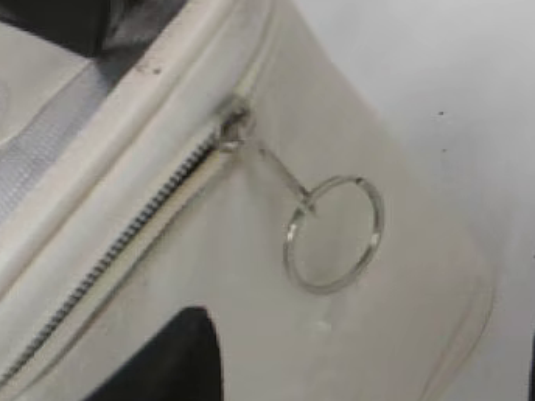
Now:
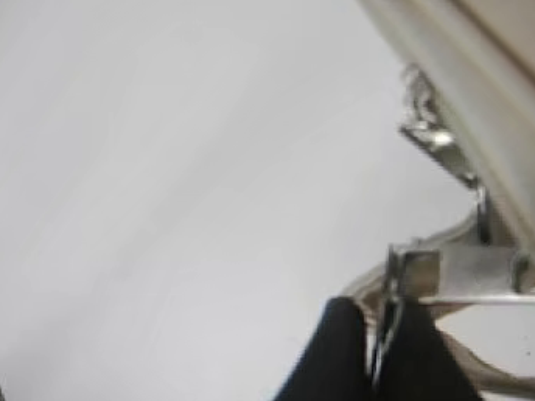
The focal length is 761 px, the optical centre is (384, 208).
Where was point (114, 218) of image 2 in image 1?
out of view
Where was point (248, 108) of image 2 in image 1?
out of view
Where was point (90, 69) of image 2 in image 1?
out of view
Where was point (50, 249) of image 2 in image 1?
out of view
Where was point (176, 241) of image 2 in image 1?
out of view
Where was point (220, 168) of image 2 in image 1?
out of view
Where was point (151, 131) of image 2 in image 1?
out of view
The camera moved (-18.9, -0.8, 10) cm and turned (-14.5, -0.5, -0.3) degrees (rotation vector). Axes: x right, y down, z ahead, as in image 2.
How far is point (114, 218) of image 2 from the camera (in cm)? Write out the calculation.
Match in image 1: out of view, so can't triangulate
Depth ≈ 26.2 cm
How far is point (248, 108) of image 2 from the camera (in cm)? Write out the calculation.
Match in image 1: out of view, so can't triangulate
Depth ≈ 24.6 cm
